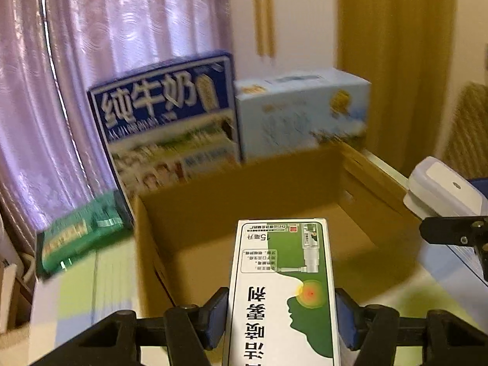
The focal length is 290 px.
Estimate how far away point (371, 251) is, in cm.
28.4
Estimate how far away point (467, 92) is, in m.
0.705
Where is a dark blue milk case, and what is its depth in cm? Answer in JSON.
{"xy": [168, 118], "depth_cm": 39.7}
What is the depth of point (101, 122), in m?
0.347
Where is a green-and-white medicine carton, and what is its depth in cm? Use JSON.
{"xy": [283, 286], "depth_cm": 13.7}
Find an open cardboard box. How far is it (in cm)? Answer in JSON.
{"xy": [246, 204], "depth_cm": 44.6}
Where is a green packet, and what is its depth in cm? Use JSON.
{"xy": [80, 235], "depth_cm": 42.1}
